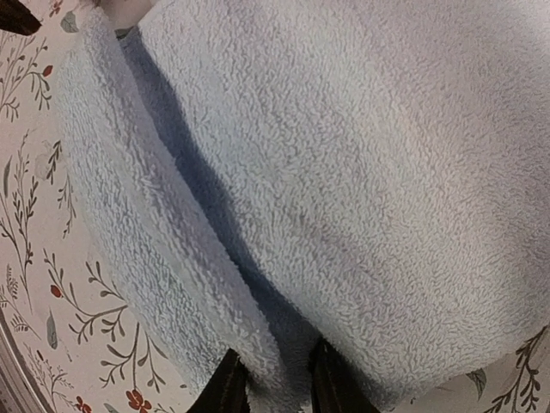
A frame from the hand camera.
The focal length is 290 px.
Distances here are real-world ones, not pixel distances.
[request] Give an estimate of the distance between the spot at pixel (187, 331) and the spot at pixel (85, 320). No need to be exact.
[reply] 8 cm
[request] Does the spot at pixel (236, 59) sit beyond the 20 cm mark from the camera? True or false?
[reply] False
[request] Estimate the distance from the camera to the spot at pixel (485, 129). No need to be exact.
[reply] 7 cm
